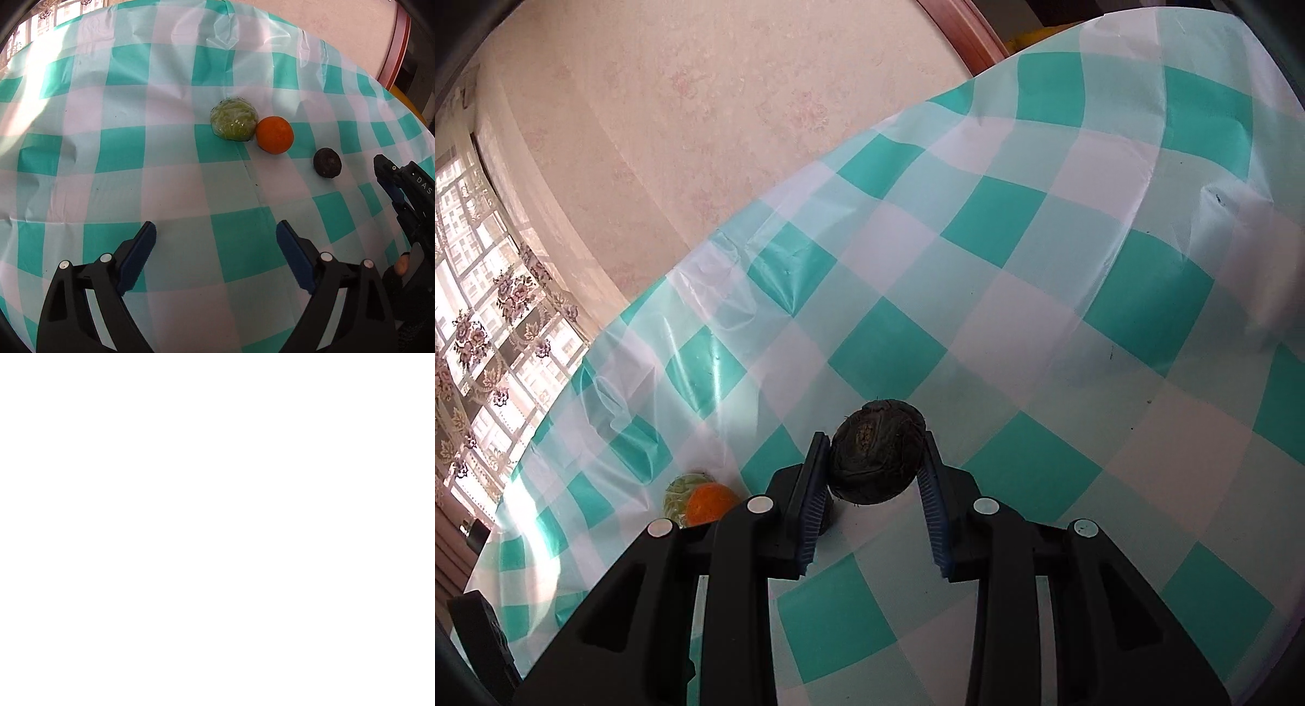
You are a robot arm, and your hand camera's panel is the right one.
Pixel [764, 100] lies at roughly 44.5 centimetres from the camera.
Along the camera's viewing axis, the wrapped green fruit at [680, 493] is 21.5 centimetres out.
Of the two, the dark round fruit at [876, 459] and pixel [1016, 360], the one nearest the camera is the dark round fruit at [876, 459].
